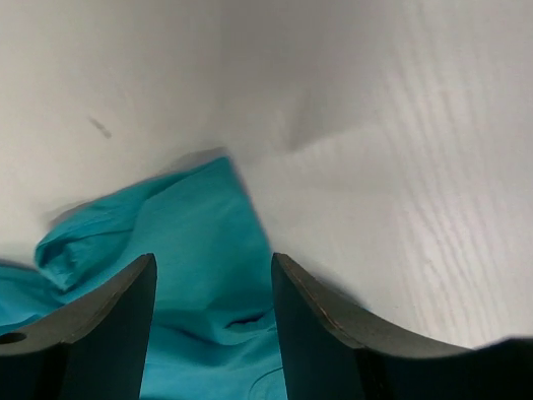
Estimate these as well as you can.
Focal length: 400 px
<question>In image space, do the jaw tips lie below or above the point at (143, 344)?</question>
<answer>The jaw tips appear above the point at (143, 344) in the image.</answer>
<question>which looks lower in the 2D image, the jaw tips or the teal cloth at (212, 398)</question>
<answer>In the 2D image, the teal cloth at (212, 398) appears lower than the jaw tips.</answer>
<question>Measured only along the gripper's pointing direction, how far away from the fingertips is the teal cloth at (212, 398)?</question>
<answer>Around 8 millimeters forward.</answer>
